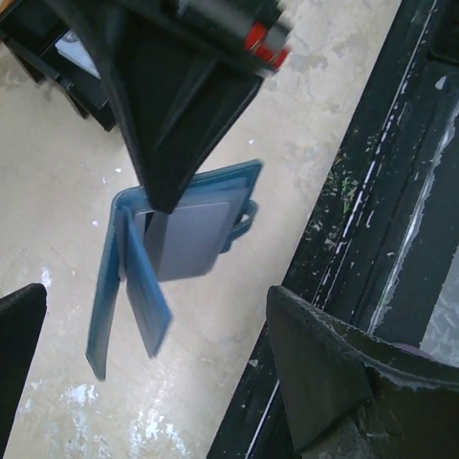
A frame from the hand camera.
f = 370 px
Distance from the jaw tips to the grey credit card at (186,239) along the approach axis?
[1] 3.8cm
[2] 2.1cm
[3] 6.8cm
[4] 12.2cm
[3] 6.8cm
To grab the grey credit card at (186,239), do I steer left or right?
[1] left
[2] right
[2] right
